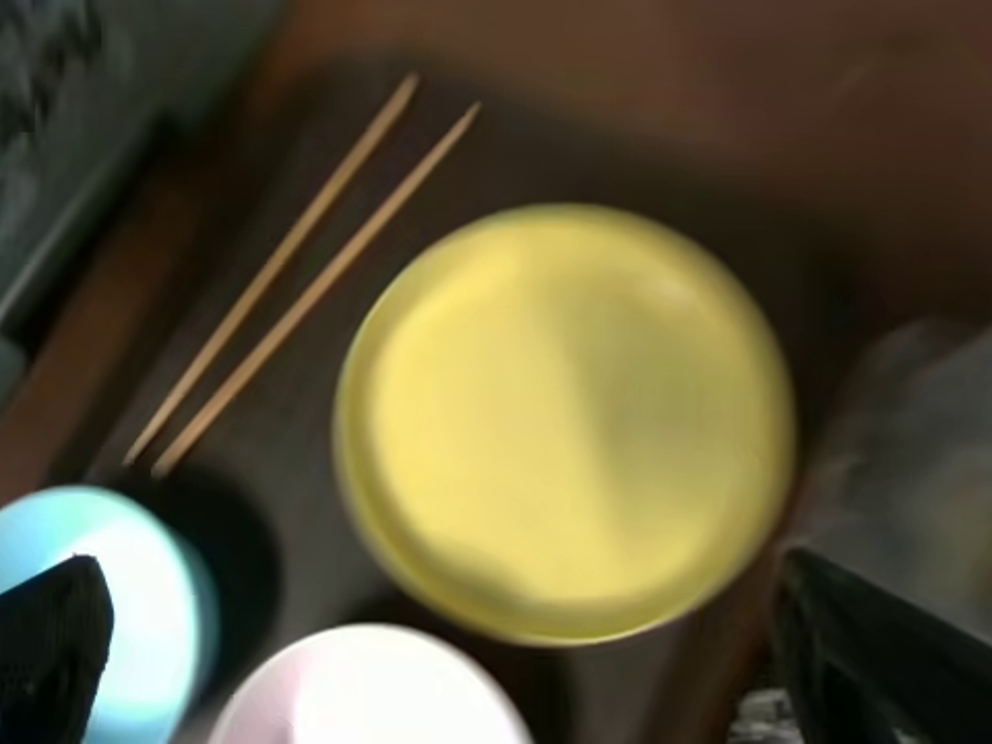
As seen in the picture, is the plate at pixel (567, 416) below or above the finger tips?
Above
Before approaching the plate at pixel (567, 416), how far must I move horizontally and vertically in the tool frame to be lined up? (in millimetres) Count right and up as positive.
(63, -75)
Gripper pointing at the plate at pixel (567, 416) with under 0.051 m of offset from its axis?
No
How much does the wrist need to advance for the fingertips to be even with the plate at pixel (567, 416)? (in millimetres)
198
